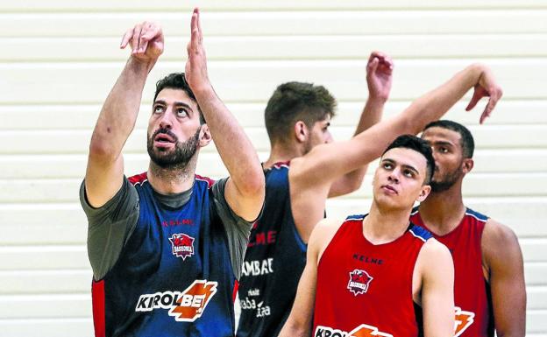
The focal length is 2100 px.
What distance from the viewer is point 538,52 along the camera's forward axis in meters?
15.0

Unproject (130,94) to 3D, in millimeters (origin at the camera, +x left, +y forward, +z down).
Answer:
(600, 8797, -308)

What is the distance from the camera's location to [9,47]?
14484 millimetres

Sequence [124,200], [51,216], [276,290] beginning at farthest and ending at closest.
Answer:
[51,216] → [276,290] → [124,200]

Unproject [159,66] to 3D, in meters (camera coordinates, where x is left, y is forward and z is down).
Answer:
(0.78, 14.49, -0.71)

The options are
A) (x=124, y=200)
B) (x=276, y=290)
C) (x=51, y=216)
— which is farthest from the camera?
(x=51, y=216)

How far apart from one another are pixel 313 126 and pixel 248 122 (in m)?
1.86

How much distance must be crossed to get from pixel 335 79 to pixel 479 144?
3.75ft

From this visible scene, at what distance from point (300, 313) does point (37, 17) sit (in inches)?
192

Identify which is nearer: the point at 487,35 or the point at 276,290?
the point at 276,290

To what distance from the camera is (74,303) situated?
14391 millimetres

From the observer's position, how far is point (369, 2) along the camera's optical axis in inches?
585

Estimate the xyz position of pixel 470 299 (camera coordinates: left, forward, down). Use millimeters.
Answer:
(-1062, 11344, 710)

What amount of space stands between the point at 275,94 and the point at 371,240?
2895 mm

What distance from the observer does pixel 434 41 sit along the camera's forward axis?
586 inches

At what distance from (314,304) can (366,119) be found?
2996 millimetres

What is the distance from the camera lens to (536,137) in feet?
48.9

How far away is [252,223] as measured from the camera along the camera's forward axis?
9656mm

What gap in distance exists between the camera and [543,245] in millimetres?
14812

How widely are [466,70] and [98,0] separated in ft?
12.7

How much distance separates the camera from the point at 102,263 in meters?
9.25

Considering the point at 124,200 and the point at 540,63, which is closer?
the point at 124,200

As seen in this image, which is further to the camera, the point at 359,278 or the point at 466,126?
the point at 466,126
